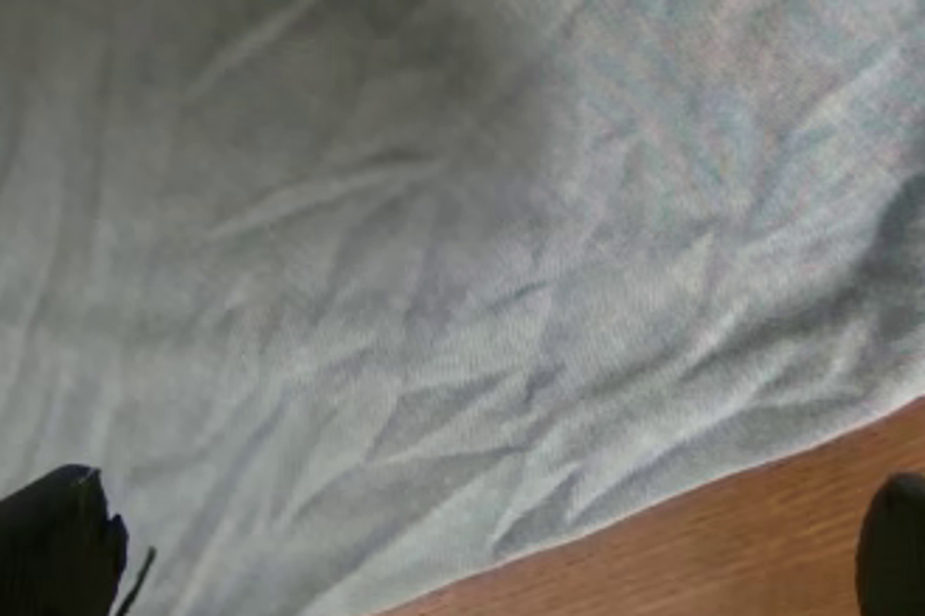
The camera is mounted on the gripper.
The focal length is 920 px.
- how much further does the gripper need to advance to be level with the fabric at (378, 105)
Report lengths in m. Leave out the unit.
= 0.072
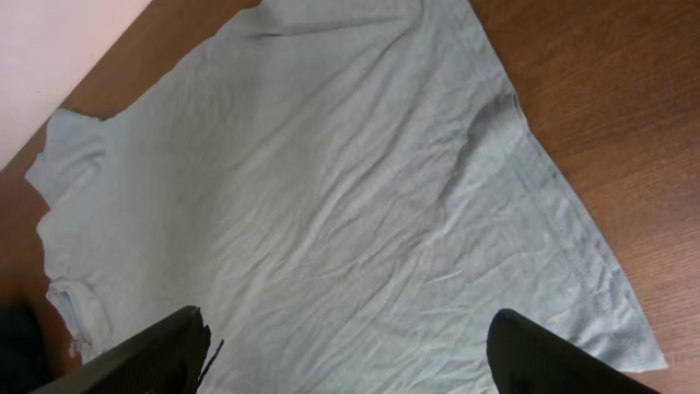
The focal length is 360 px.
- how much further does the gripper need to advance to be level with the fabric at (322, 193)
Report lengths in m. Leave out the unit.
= 0.261
